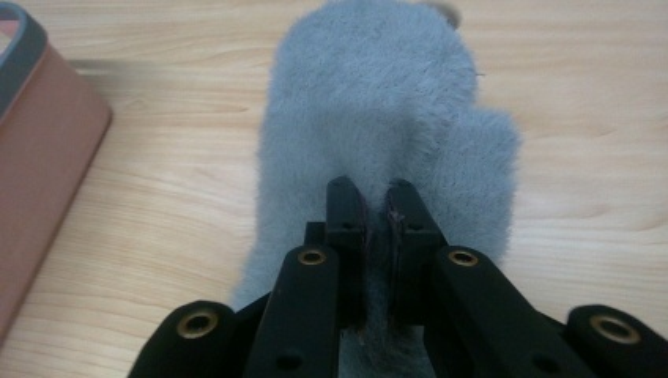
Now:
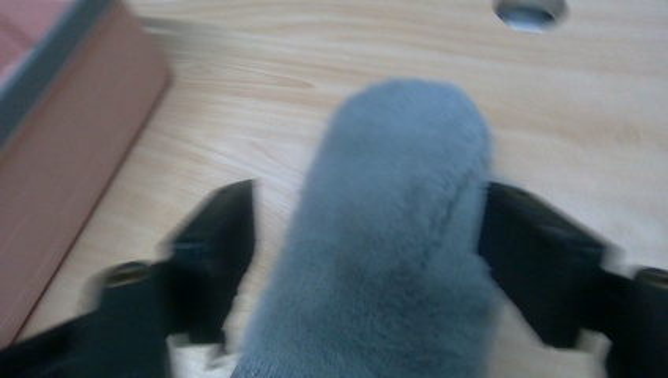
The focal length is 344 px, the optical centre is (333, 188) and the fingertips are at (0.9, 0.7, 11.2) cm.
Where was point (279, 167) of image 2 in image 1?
[225, 188]
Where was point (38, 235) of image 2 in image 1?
out of view
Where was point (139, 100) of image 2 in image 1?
[81, 141]
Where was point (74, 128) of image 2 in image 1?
[17, 176]
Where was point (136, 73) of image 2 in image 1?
[74, 115]
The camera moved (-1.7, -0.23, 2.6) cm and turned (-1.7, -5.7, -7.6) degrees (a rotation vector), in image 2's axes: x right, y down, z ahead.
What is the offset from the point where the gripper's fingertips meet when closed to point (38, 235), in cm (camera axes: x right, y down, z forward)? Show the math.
Match in image 1: out of view, so can't triangulate
Depth by eye ≈ 20.1 cm
Right of the camera ≈ -17.4 cm
Down from the camera ≈ 2.8 cm
From the fingertips = (right, down, depth) - fingertips = (-17.4, 2.8, 20.1) - (0.9, 0.7, 11.2) = (-18.3, 2.1, 8.9) cm
Would closing now pinch that exact spot? no
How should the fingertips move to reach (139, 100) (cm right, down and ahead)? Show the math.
Match in image 1: (81, 141)
Lens distortion: small
With the camera's turn undone = (81, 141) rotated by (1.7, 5.7, 7.6) degrees = (137, 105)
Shift in y = 105 - 100 = 5 px, too small to triangulate
Depth by eye ≈ 25.1 cm
Right of the camera ≈ -14.3 cm
Down from the camera ≈ -6.5 cm
From the fingertips = (right, down, depth) - fingertips = (-14.3, -6.5, 25.1) - (0.9, 0.7, 11.2) = (-15.2, -7.2, 13.9) cm
Would closing now pinch that exact spot? no
